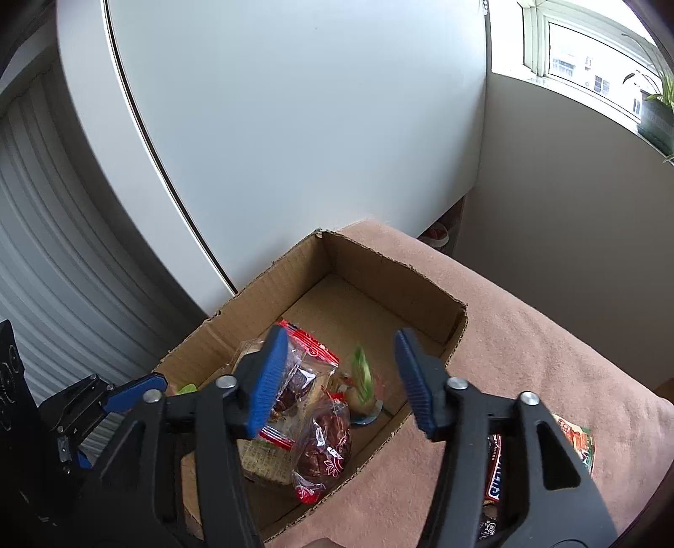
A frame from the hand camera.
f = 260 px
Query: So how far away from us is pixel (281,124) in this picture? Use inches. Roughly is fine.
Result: Maybe 8 inches.
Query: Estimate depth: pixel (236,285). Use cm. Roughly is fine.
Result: Somewhere near 26 centimeters.
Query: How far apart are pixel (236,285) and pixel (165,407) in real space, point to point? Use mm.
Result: Around 211 millimeters.
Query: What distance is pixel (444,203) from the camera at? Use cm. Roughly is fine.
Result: It's about 53 centimeters away.
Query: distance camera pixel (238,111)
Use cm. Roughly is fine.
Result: Estimated at 17 centimeters.
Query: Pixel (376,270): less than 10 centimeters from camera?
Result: No
